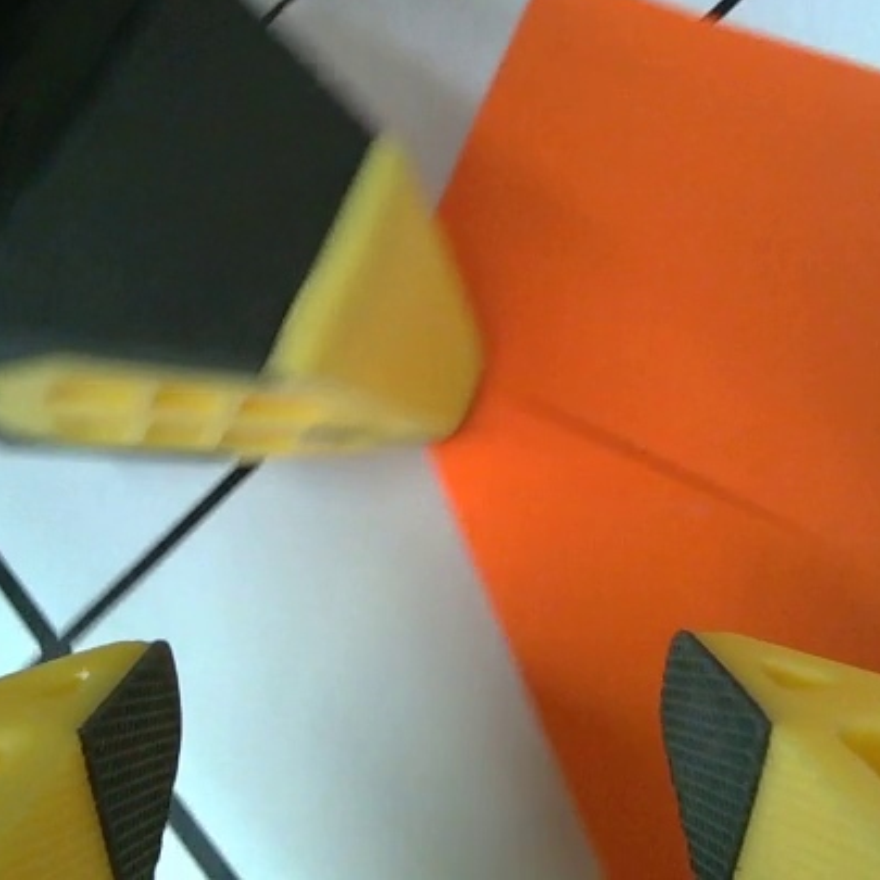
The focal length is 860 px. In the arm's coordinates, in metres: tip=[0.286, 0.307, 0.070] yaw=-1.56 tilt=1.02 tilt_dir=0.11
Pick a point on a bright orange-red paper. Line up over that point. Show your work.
Bright orange-red paper: at (720, 229)
Going straight down, the gripper lands at: (477, 753)
Offset right in the picture ≈ 0.055 m
Offset up in the picture ≈ 0.095 m
Picture right, in the arm's axes = (cos(yaw), sin(yaw)) = (cos(-1.56), sin(-1.56)) = (0.011, -1.000)
Picture up, in the arm's axes = (-sin(yaw), cos(yaw)) = (1.000, 0.011)
Move = offset right * picture right + offset up * picture up = 0.055 * (0.011, -1.000) + 0.095 * (1.000, 0.011) = (0.096, -0.054) m
Target = tip + move = (0.286, 0.307) + (0.096, -0.054) = (0.382, 0.253) m
Length of the move = sqrt(0.096^2 + (-0.054)^2) = 0.110 m
Lined up before moving (within 0.02 m)? 0.110 >= 0.02, so no
